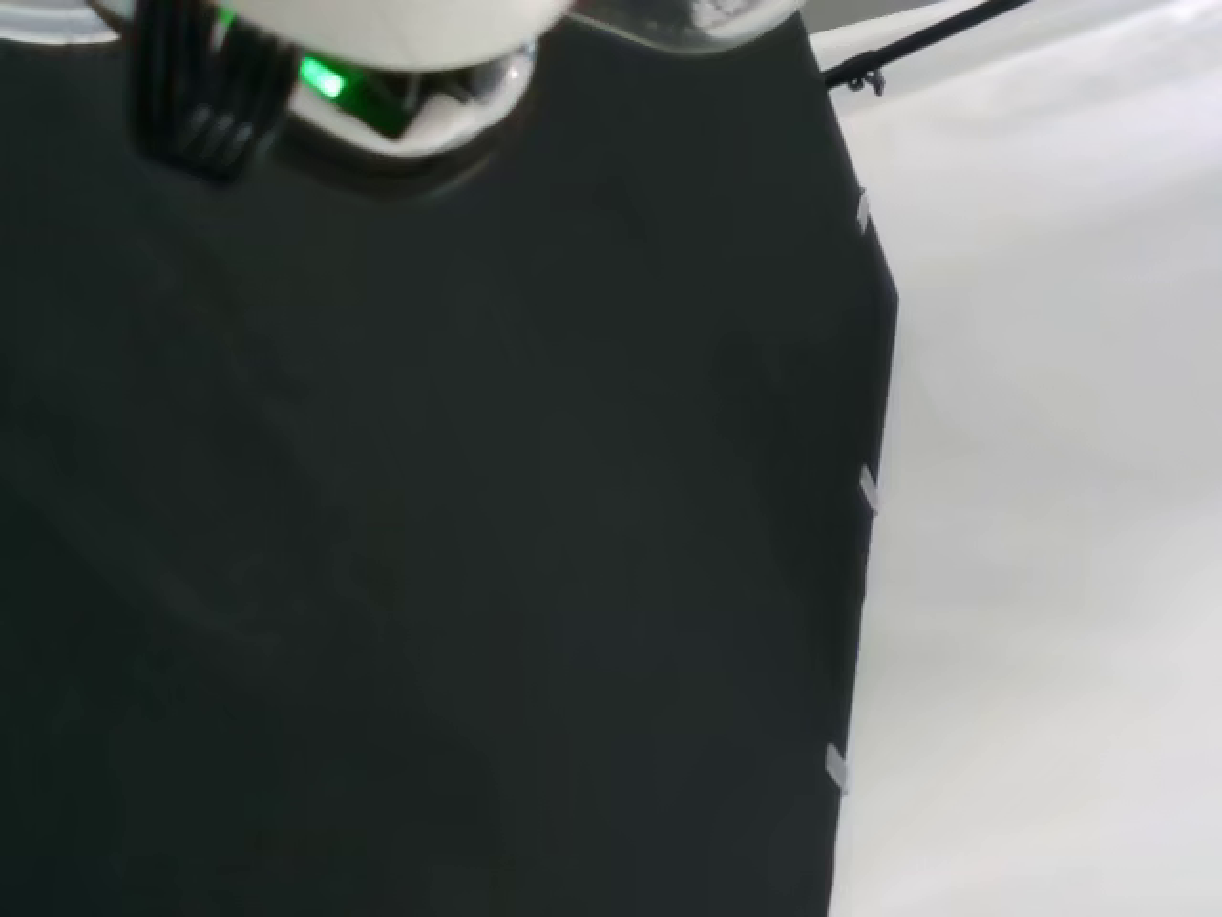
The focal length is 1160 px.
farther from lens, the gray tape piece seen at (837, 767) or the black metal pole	The black metal pole
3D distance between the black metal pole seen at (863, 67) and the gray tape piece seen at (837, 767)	77 cm
